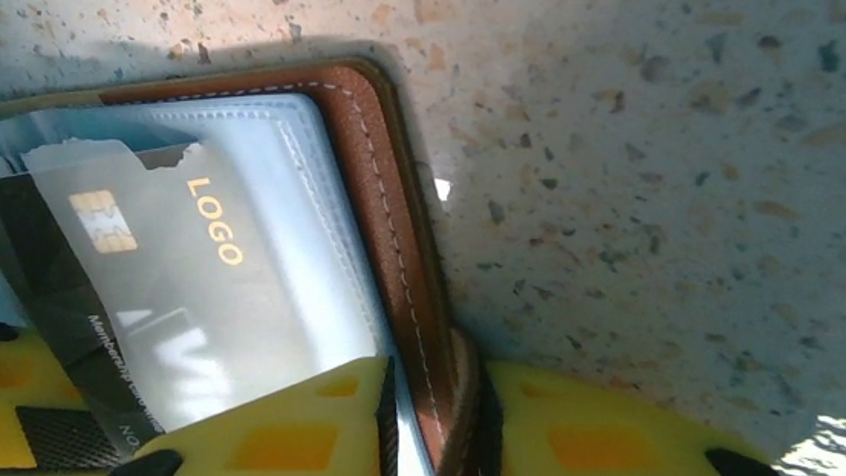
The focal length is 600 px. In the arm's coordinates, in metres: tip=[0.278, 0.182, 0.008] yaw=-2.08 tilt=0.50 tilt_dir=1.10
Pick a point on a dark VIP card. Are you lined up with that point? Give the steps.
Dark VIP card: at (133, 256)
Where the gripper would land: (439, 386)
Gap right in the picture ~ -0.051 m
Gap up in the picture ~ 0.015 m
Picture right, in the arm's axes = (cos(yaw), sin(yaw)) = (cos(-2.08), sin(-2.08)) = (-0.487, -0.873)
Picture up, in the arm's axes = (-sin(yaw), cos(yaw)) = (0.873, -0.487)
Move = gap right * picture right + gap up * picture up = -0.051 * (-0.487, -0.873) + 0.015 * (0.873, -0.487) = (0.038, 0.037) m
Goal = tip + move = (0.278, 0.182) + (0.038, 0.037) = (0.316, 0.219) m
Length of the move = sqrt(0.038**2 + 0.037**2) = 0.053 m
Lined up (within 0.02 m)? 0.053 >= 0.02, so no
